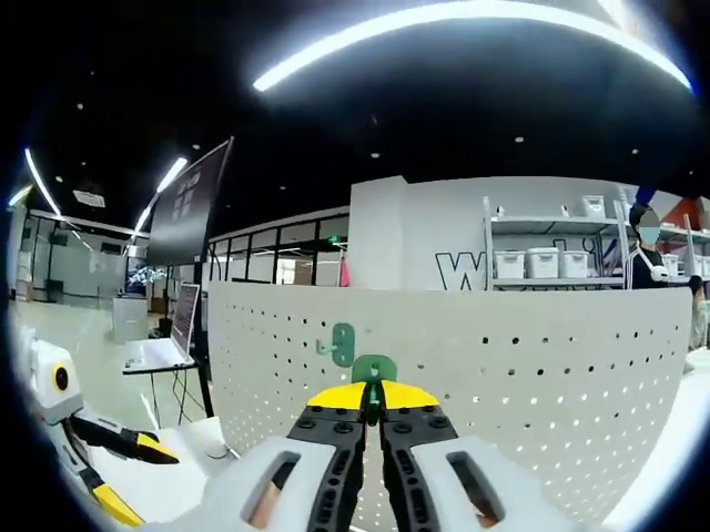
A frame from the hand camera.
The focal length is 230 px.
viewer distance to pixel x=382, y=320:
0.21 m
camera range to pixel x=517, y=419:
0.14 m
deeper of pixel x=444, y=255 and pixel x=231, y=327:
pixel x=444, y=255
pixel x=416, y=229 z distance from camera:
2.80 m
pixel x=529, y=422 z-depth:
0.13 m
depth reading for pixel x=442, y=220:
2.66 m
